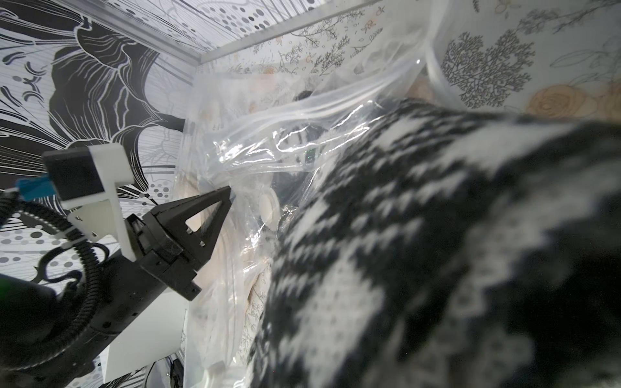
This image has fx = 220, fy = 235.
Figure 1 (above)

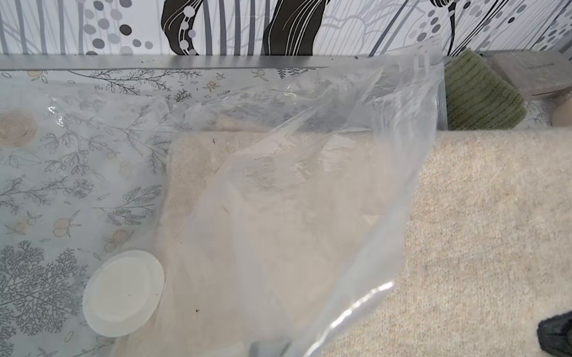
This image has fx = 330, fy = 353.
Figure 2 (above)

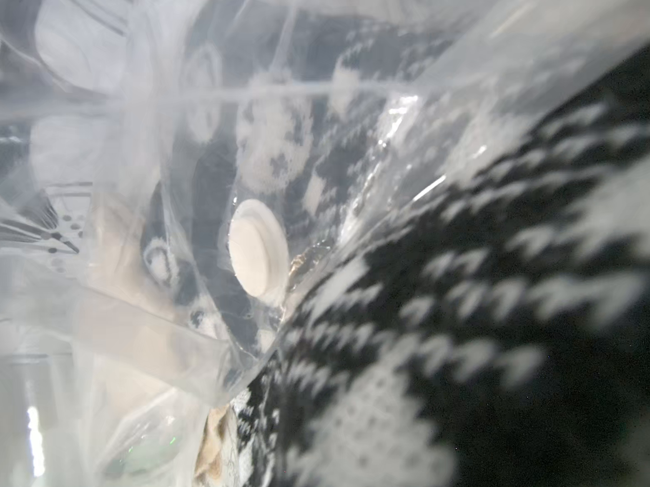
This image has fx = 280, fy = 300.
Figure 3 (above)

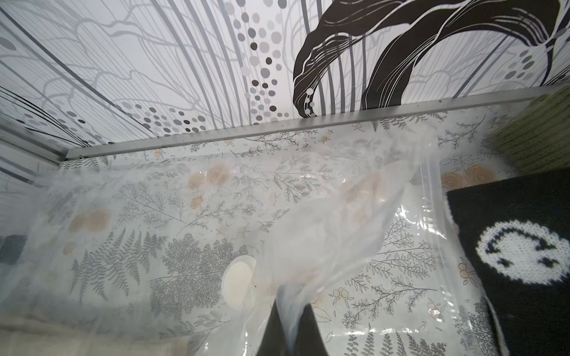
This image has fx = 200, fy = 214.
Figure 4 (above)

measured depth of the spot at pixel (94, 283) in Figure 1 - 177 millimetres
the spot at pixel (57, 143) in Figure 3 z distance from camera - 437 millimetres
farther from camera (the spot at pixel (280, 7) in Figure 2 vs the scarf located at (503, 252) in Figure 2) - the spot at pixel (280, 7) in Figure 2
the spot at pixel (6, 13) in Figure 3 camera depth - 375 millimetres
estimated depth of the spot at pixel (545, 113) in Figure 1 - 165 millimetres
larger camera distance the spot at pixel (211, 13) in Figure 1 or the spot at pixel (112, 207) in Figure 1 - the spot at pixel (211, 13) in Figure 1
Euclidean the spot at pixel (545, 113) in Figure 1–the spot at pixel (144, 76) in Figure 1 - 768 millimetres
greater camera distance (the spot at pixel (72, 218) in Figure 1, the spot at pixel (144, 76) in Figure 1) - the spot at pixel (144, 76) in Figure 1
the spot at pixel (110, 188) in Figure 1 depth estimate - 169 millimetres
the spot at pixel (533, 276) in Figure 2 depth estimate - 219 millimetres
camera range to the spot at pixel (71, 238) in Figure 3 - 476 millimetres
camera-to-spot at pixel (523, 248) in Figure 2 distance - 223 millimetres
